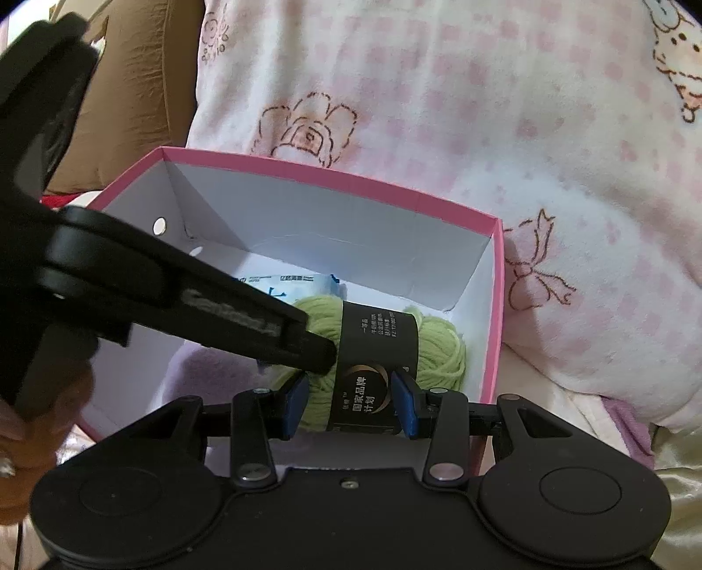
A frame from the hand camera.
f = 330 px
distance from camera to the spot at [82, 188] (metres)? That's 0.366 m.
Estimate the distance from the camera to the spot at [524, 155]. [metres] Around 0.189 m.
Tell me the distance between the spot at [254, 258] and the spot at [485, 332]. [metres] Somewhere around 0.227 m.
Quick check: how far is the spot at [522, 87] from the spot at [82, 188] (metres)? It comes to 0.582 m.
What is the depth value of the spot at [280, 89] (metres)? Roughly 0.241 m from the viewpoint.
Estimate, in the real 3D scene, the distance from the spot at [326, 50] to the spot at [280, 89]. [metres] Roughly 0.056 m in a straight line.
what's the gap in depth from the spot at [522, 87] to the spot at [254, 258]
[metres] The spot at [254, 258] sits 0.139 m further back.
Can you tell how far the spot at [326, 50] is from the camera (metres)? 0.211 m, roughly.
